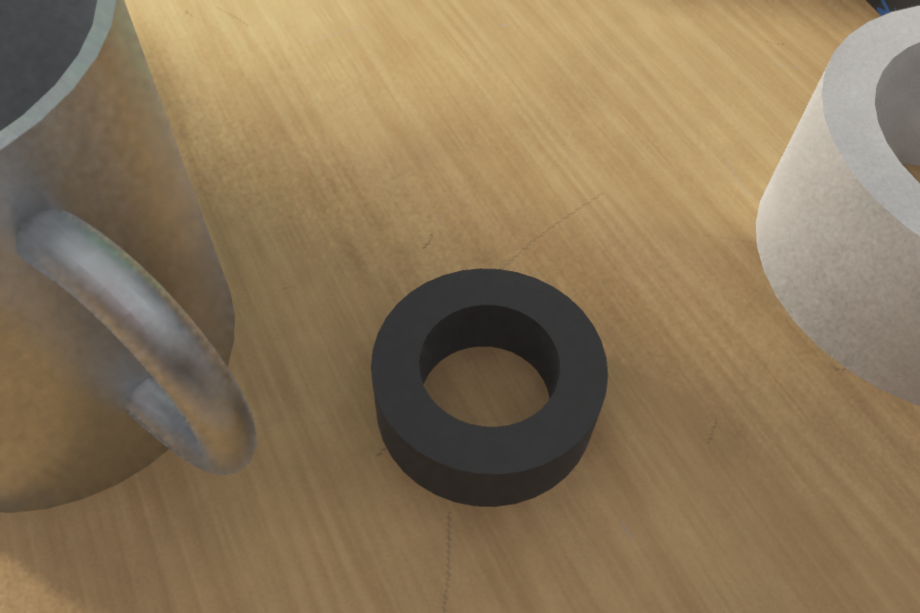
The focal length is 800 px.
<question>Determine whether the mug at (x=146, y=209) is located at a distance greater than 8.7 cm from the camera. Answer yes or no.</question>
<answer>Yes.</answer>
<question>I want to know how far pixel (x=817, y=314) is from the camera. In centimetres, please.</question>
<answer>Roughly 20.5 cm.</answer>
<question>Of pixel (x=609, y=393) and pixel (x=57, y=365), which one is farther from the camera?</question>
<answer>Pixel (x=609, y=393).</answer>
